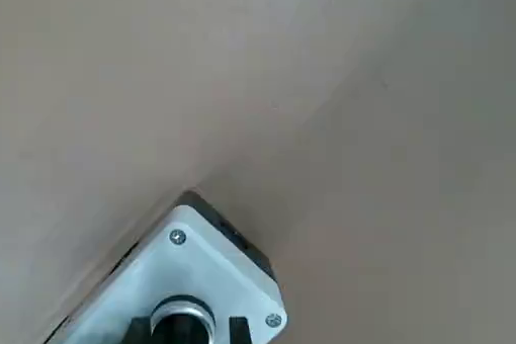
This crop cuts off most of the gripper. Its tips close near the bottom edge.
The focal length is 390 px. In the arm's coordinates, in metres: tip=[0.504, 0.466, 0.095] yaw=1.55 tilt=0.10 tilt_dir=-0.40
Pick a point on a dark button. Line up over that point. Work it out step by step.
Dark button: at (180, 326)
Where the gripper would land: (193, 323)
Gap right in the picture ≈ -0.005 m
Gap up in the picture ≈ 0.000 m
Picture right, in the arm's axes = (cos(yaw), sin(yaw)) = (cos(1.55), sin(1.55)) = (0.021, 1.000)
Picture up, in the arm's axes = (-sin(yaw), cos(yaw)) = (-1.000, 0.021)
Move = gap right · picture right + gap up · picture up = -0.005 · (0.021, 1.000) + 0.000 · (-1.000, 0.021) = (0.000, -0.005) m
New position = tip + move = (0.504, 0.466) + (0.000, -0.005) = (0.504, 0.461) m
Distance to move = √(0.000² + (-0.005)²) = 0.005 m
Lined up before moving (within 0.02 m)? 0.005 < 0.02, so yes
